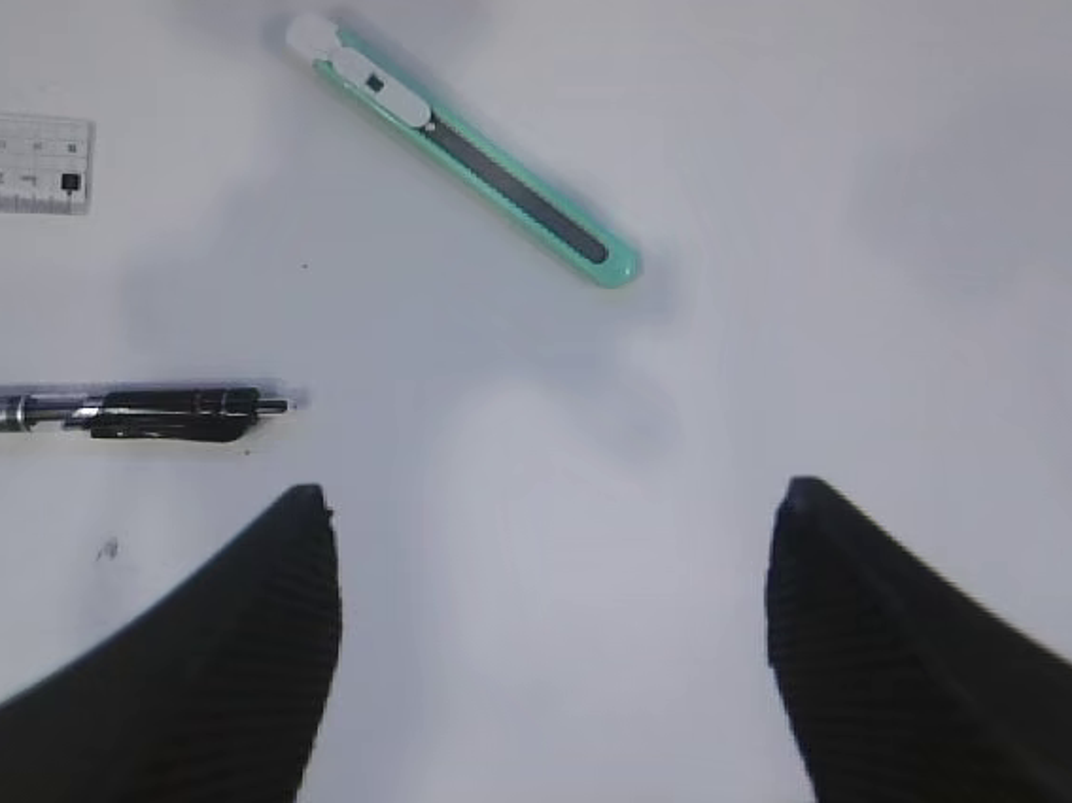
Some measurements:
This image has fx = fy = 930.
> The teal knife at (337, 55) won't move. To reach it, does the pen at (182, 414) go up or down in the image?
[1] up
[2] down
1
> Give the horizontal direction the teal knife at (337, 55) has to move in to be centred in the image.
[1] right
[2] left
1
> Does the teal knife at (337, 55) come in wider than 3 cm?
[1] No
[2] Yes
1
